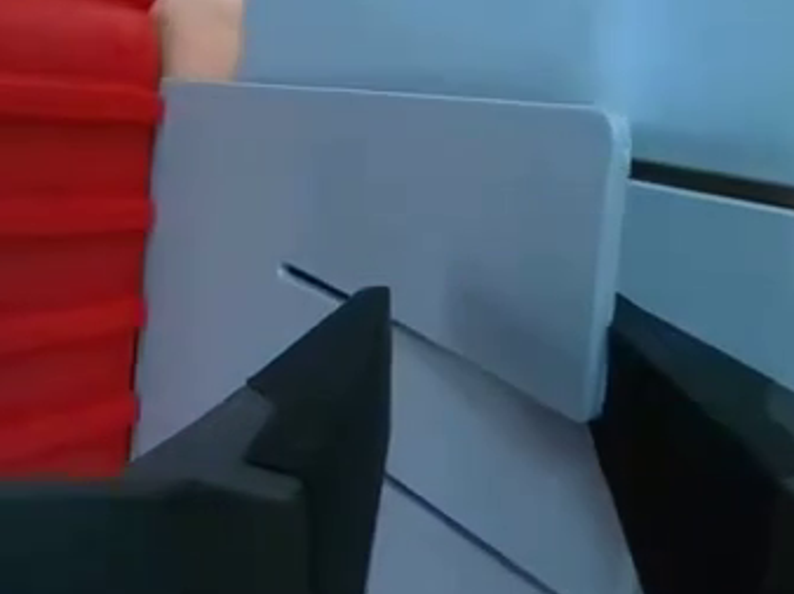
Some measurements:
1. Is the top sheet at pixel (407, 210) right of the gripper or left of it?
left
